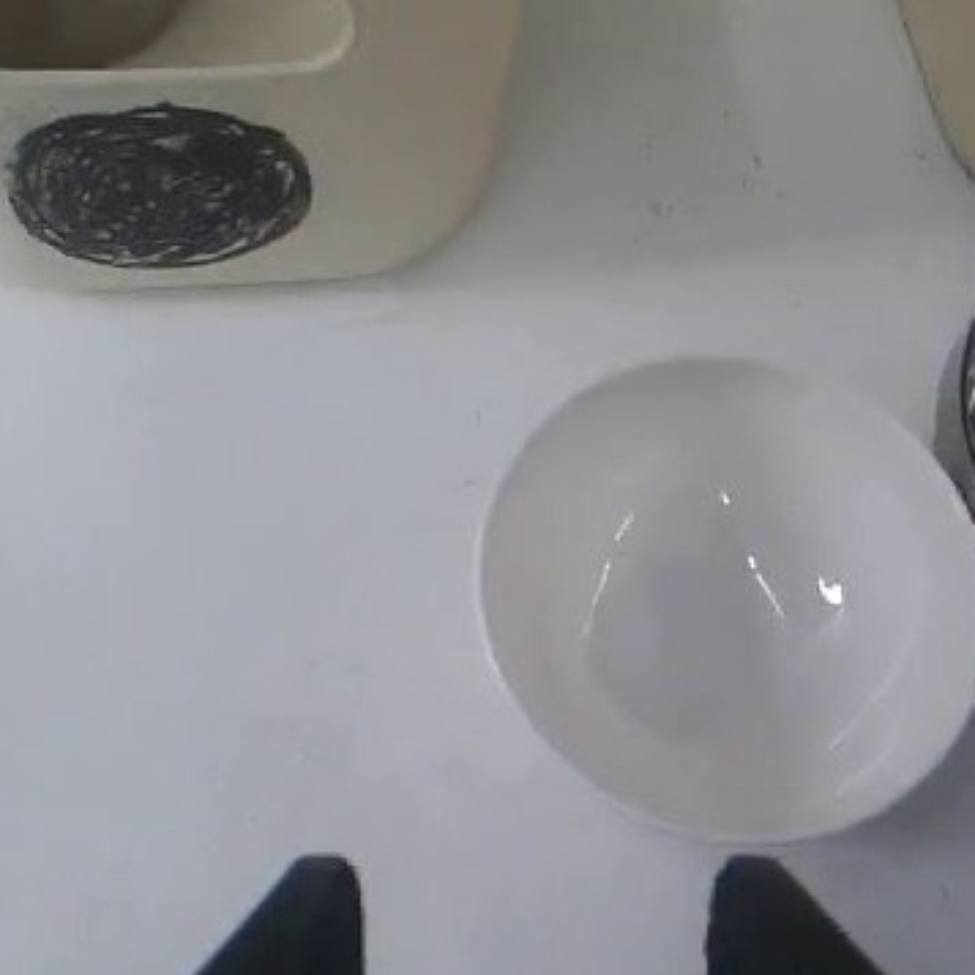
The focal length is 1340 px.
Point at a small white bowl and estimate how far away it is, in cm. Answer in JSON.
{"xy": [736, 604], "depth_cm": 34.1}
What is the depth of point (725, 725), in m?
0.33
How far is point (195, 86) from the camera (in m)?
0.28
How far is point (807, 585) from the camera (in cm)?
34.5
